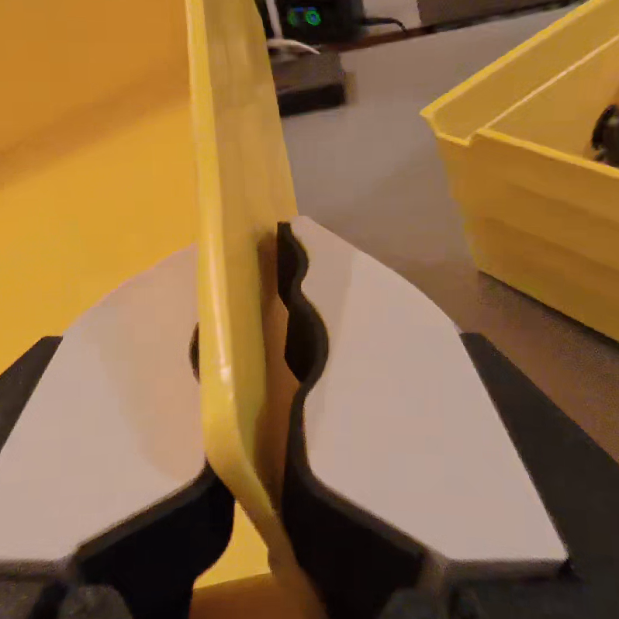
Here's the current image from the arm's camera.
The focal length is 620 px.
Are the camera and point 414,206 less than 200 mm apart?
nope
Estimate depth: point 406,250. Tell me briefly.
About 380 mm.
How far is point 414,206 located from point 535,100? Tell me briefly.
About 104 mm, straight-line.
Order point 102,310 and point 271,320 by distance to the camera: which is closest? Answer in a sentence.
Point 102,310 is in front.
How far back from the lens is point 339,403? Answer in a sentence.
Its depth is about 84 mm.
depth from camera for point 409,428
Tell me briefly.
81 mm or so.
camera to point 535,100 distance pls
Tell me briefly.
Around 319 mm.
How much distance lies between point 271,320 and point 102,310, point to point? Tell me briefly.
approx 42 mm
